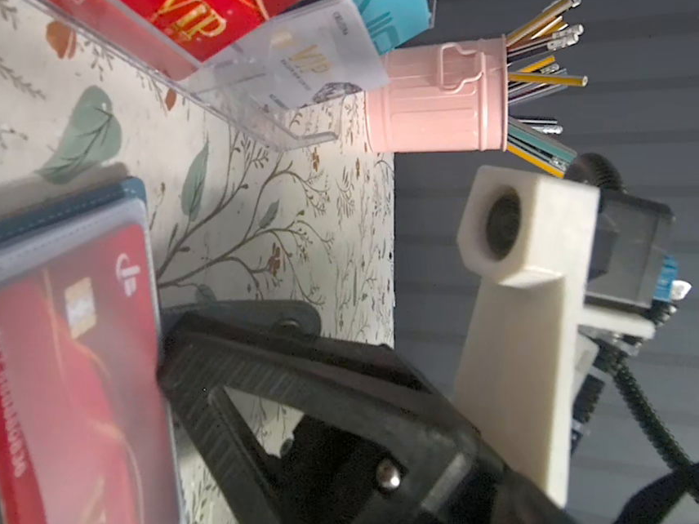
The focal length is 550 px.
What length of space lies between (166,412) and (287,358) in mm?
37

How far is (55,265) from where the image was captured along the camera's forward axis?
0.350 feet

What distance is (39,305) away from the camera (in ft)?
0.337

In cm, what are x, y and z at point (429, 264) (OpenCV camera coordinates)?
(9.3, -0.1, 73.3)

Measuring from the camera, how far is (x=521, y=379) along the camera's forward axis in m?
0.179

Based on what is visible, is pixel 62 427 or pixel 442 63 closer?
pixel 62 427

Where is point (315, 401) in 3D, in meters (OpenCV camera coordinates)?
(-0.010, 0.033, 0.149)

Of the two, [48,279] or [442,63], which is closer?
[48,279]

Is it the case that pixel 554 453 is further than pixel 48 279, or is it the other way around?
pixel 554 453

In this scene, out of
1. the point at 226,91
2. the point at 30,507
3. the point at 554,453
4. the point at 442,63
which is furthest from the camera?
the point at 442,63

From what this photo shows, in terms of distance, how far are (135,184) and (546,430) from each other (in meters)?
0.129

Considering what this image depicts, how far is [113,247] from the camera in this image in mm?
125

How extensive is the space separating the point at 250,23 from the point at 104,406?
0.109m

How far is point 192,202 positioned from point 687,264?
64.2 cm

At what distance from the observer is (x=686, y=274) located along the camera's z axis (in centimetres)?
68.1

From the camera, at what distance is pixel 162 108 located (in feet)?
0.541

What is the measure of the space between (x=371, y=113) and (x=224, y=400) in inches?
14.98

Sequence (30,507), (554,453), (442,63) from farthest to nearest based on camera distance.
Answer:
(442,63) → (554,453) → (30,507)

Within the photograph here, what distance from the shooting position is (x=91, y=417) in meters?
0.120

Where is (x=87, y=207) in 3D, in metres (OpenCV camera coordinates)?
(-0.062, -0.012, 0.121)

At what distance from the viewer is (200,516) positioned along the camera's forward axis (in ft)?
0.677

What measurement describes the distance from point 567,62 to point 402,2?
543 millimetres

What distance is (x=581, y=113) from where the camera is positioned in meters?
0.693
